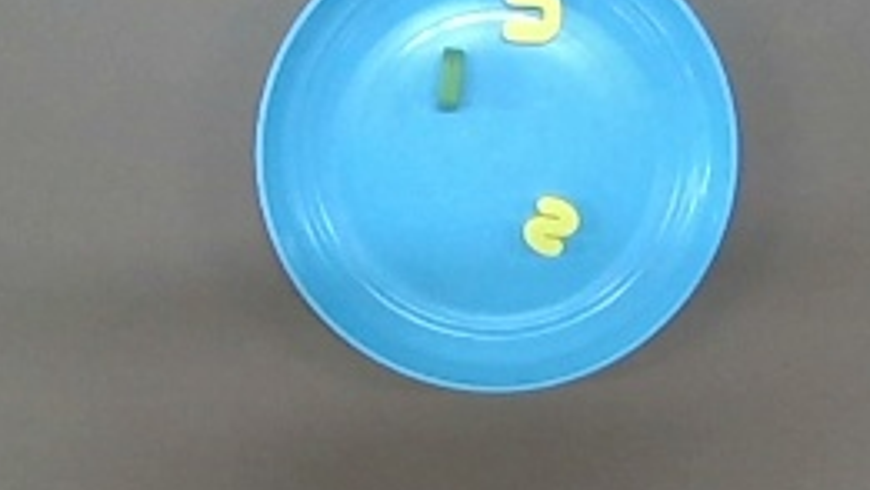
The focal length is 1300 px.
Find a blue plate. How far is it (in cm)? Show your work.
Location: (495, 158)
Opposite edges: (258, 153), (735, 153)
Size in pixels = 735 − 258 = 477 px
Actual size ≈ 19.7 cm
Depth = focal length × actual size ÷ size in pixels = 1300 × 19.7 ÷ 477 = 53.7 cm
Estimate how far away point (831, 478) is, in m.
0.585
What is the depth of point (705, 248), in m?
0.541
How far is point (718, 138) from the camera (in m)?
0.535
